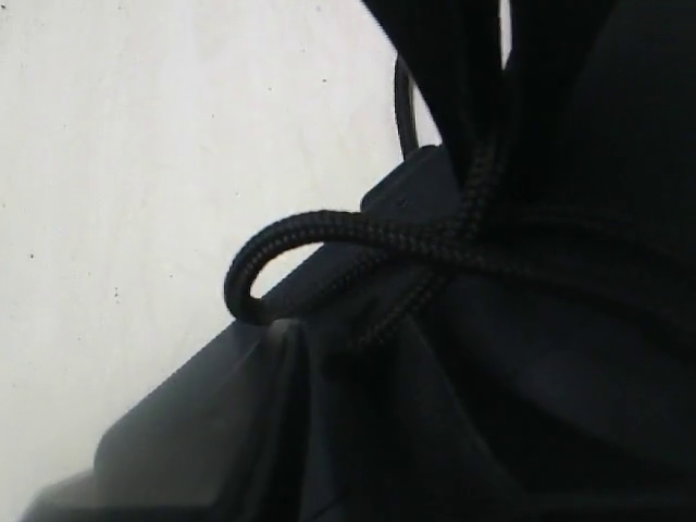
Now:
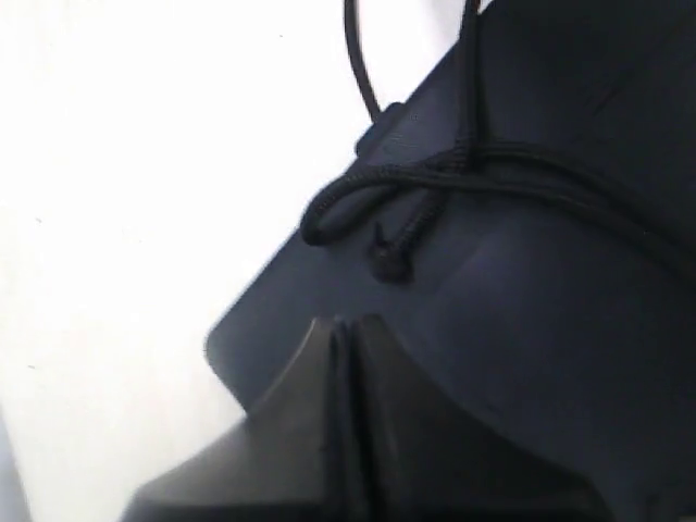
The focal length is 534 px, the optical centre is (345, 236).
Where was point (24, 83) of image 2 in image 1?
[63, 93]
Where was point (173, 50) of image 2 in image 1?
[206, 67]
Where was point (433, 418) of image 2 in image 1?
on the gripper
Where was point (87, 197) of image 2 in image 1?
[82, 217]
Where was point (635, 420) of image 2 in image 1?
out of view
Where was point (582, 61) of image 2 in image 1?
out of view
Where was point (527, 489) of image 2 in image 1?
on the gripper
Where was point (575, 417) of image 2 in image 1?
out of view
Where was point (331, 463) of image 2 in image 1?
on the gripper
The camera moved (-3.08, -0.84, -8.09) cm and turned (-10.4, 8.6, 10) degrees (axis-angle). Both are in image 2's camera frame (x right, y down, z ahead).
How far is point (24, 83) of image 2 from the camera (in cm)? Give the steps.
In image 1: (63, 93)
Lens distortion: small
Corrected for the turn = (63, 93) rotated by (10.4, -8.6, -10) degrees = (-107, 31)
Parallax in x = -107 - 24 = -131 px
Pixels from centre = -107 - 345 = -452 px
Depth = (focal length * move right - pixels from centre * move ahead) / parallax = (534 * (-3.08) - (-452) * (-8.09)) / (-131) = (-1644.72 - 3656.68) / (-131) = -5301.4 / (-131) = 40.5 cm
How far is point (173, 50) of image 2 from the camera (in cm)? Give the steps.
In image 1: (206, 67)
Lens distortion: small
Corrected for the turn = (206, 67) rotated by (10.4, -8.6, -10) degrees = (61, -22)
Parallax in x = 61 - 173 = -112 px
Pixels from centre = 61 - 345 = -284 px
Depth = (focal length * move right - pixels from centre * move ahead) / parallax = (534 * (-3.08) - (-284) * (-8.09)) / (-112) = (-1644.72 - 2297.56) / (-112) = -3942.28 / (-112) = 35.2 cm
